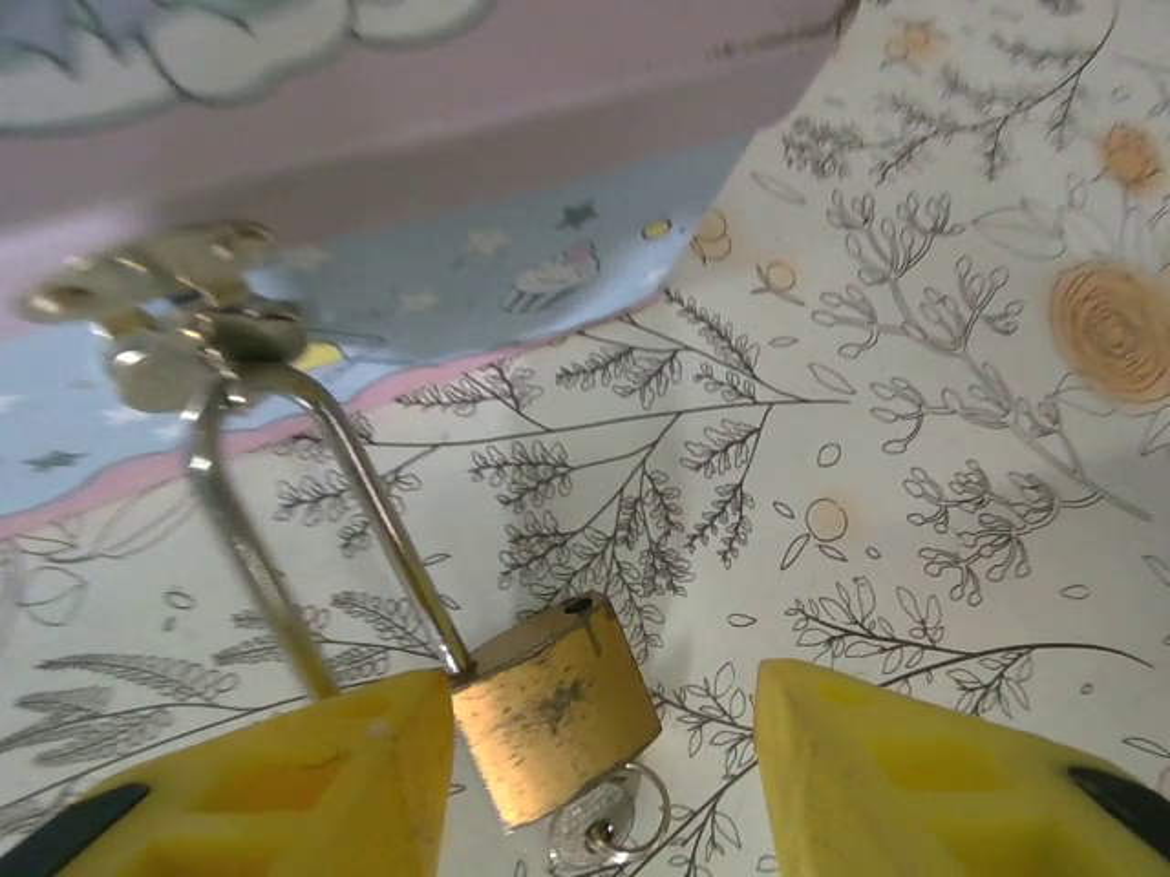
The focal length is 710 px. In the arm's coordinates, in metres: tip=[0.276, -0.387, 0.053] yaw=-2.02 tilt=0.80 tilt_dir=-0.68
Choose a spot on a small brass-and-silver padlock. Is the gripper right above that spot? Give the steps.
Small brass-and-silver padlock: pixel (554, 711)
Where the gripper would land: (579, 697)
Gap right in the picture: about -0.003 m
Gap up in the picture: about -0.003 m
Picture right, in the arm's axes = (cos(yaw), sin(yaw)) = (cos(-2.02), sin(-2.02)) = (-0.434, -0.901)
Picture up, in the arm's axes = (-sin(yaw), cos(yaw)) = (0.901, -0.434)
Move = gap right * picture right + gap up * picture up = -0.003 * (-0.434, -0.901) + (-0.003) * (0.901, -0.434) = (-0.001, 0.004) m
Goal = tip + move = (0.276, -0.387) + (-0.001, 0.004) = (0.275, -0.383) m
Distance to move = sqrt((-0.001)^2 + 0.004^2) = 0.004 m
Lined up (within 0.02 m)? 0.004 < 0.02, so yes
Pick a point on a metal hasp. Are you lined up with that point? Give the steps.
Metal hasp: pixel (278, 379)
Where the gripper would land: (579, 697)
Gap right in the picture: about -0.043 m
Gap up in the picture: about 0.039 m
Picture right, in the arm's axes = (cos(yaw), sin(yaw)) = (cos(-2.02), sin(-2.02)) = (-0.434, -0.901)
Picture up, in the arm's axes = (-sin(yaw), cos(yaw)) = (0.901, -0.434)
Move = gap right * picture right + gap up * picture up = -0.043 * (-0.434, -0.901) + 0.039 * (0.901, -0.434) = (0.054, 0.022) m
Goal = tip + move = (0.276, -0.387) + (0.054, 0.022) = (0.330, -0.365) m
Distance to move = sqrt(0.054^2 + 0.022^2) = 0.058 m
Lined up (within 0.02 m)? 0.058 >= 0.02, so no
